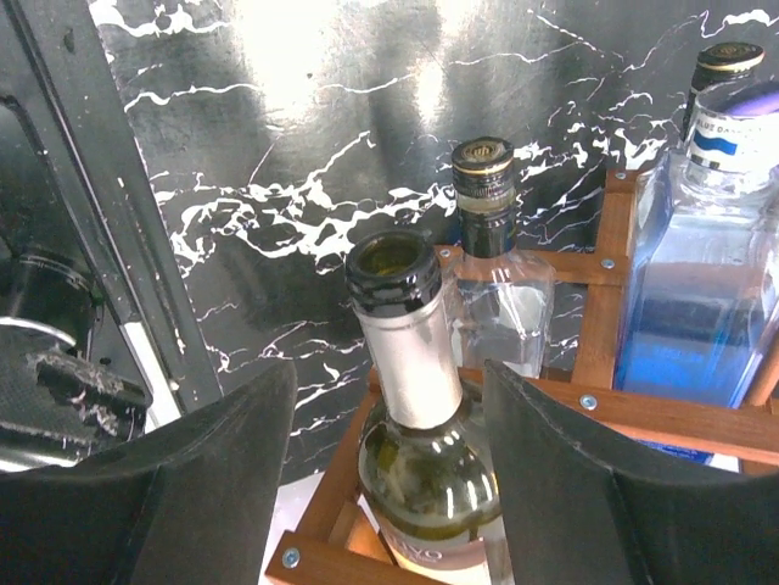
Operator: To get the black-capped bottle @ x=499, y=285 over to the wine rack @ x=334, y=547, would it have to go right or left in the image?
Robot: left
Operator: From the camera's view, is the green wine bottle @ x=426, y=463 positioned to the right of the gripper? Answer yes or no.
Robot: yes
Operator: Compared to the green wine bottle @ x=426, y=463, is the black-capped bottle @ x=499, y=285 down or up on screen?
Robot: up
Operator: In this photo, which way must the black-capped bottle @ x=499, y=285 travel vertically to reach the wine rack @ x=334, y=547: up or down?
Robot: down
